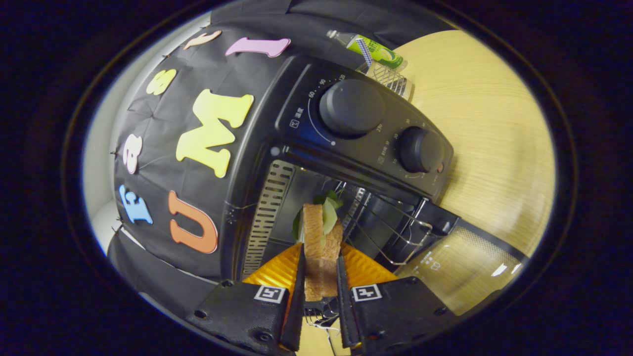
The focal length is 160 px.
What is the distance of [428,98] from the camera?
18.2 cm

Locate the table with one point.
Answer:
(484, 128)

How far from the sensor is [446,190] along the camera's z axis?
0.133 meters

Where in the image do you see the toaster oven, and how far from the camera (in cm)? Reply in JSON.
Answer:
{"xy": [346, 144], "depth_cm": 8.0}

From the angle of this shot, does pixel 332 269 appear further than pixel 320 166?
Yes

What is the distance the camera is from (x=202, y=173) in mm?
521

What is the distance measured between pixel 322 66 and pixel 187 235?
88.9 centimetres

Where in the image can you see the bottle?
(368,48)

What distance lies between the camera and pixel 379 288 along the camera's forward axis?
2.42 inches

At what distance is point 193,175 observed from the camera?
51.9cm

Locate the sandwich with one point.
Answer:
(320, 242)

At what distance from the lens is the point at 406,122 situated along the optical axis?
0.084 meters

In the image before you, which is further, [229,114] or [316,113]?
[229,114]

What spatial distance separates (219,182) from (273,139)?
583 mm

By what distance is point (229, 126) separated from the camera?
0.500m

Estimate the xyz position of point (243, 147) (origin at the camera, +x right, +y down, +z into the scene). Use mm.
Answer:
(-37, -20, 70)

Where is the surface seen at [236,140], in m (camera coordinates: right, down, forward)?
(-0.304, -0.182, 0.511)

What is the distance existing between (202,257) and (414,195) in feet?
3.001

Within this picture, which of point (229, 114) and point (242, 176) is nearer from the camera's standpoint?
point (242, 176)

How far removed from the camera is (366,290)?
0.062 meters

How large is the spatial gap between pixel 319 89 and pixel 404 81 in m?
0.253
